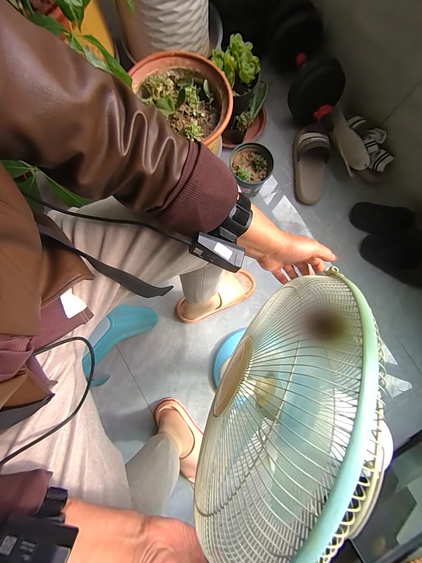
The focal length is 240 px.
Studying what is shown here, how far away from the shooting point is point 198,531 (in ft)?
1.01

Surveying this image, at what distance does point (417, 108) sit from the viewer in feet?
2.28

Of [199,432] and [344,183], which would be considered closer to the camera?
[199,432]

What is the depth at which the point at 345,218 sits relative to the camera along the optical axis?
834 mm

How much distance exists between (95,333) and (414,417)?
99.9cm

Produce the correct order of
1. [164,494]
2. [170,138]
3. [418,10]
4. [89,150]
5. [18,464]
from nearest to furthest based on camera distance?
[89,150]
[170,138]
[18,464]
[164,494]
[418,10]

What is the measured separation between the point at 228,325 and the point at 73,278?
1.804ft

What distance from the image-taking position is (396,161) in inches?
31.36

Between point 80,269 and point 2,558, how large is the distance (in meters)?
0.28

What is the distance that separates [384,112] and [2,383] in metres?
1.12

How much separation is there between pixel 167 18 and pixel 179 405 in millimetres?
1103

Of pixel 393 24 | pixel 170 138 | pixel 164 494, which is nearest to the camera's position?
pixel 170 138

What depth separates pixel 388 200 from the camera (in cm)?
81.1

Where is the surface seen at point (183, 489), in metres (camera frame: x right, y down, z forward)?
(-0.082, 0.625, 0.717)

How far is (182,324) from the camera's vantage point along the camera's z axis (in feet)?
2.56

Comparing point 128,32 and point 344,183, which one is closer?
point 128,32

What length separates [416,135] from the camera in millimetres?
732

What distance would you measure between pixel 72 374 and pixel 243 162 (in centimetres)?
72.0

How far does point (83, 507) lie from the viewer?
286 mm

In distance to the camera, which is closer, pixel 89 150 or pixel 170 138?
pixel 89 150

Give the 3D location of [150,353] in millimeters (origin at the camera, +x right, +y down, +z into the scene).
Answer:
(-197, 233, 766)

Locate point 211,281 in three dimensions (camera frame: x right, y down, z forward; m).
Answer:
(-0.001, 0.000, 0.519)

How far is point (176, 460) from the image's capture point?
565mm
